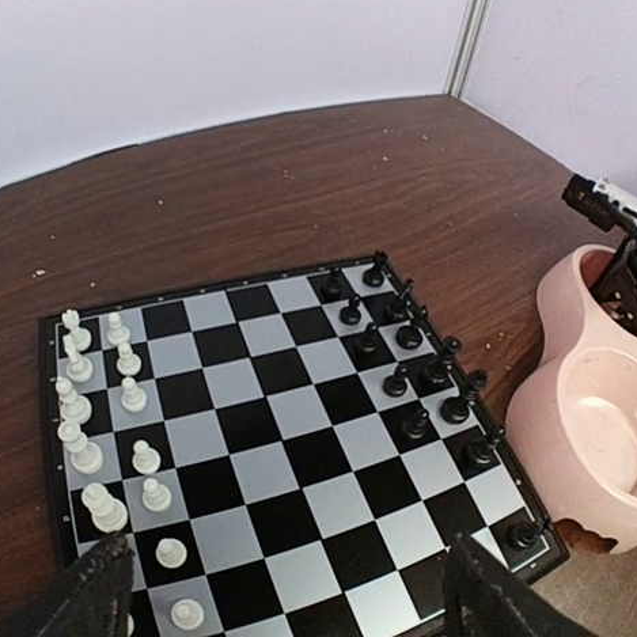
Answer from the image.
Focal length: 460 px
Relative distance to fingertips: is the black pawn seen at x=395, y=386 or the board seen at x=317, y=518 closer?
board
